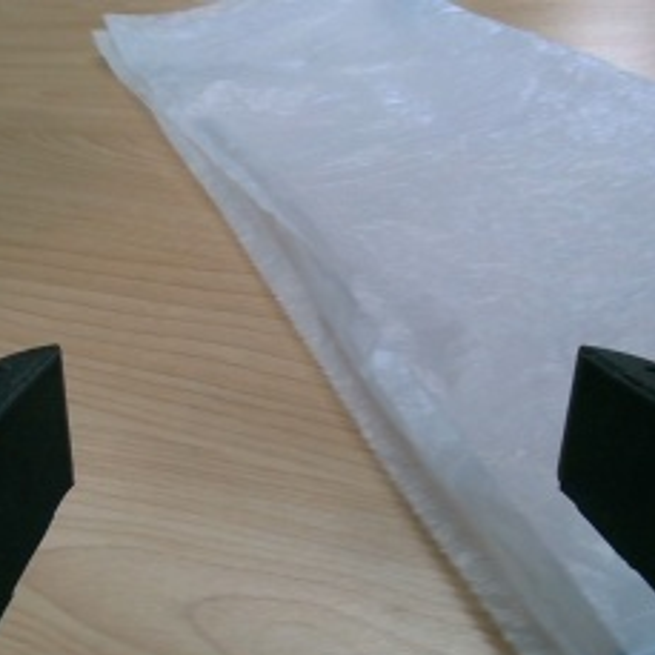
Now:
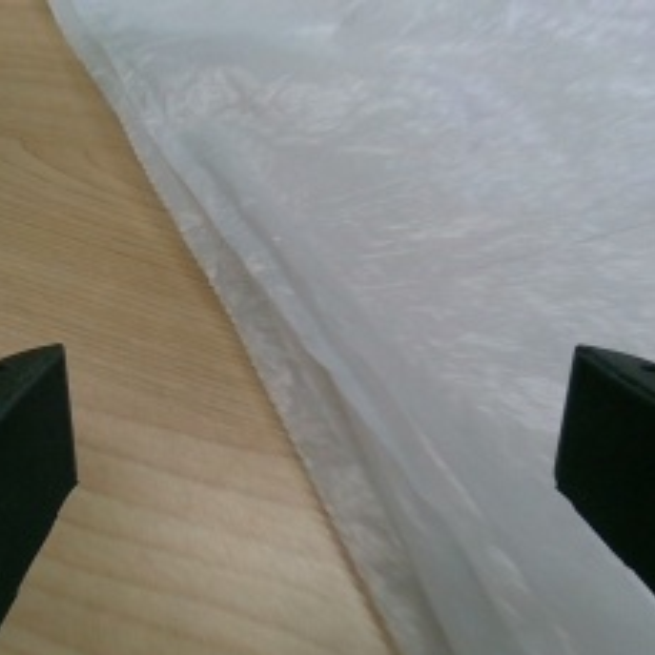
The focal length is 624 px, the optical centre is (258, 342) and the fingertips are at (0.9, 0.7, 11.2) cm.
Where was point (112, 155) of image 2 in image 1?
[148, 140]
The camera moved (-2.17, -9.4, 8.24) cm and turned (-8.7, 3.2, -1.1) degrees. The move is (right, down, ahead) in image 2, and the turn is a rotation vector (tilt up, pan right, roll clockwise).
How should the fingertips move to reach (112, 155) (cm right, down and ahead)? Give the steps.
In image 1: (148, 140)
Lens distortion: small
Corrected for the turn = (148, 140) rotated by (8.7, -3.2, 1.1) degrees = (108, 23)
Parallax in y = 23 - 155 = -132 px
Pixels from centre = 23 - 342 = -319 px
Depth = (focal length × move down - pixels from centre × move ahead) / parallax = (624 × (-9.4) - (-319) × 8.24) / (-132) = (-5865.6 - (-2628.56)) / (-132) = -3237.04 / (-132) = 24.5 cm
Right of the camera = (x - centre x) × depth / focal length = (112 - 258) × 24.5 / 624 = -5.7 cm
Down from the camera = (y - centre y) × depth / focal length = (155 - 342) × 24.5 / 624 = -7.3 cm
Offset = (right, down, depth) - fingertips = (-5.7, -7.3, 24.5) - (0.9, 0.7, 11.2) = (-6.6, -8.0, 13.3) cm
Between the fingers? no
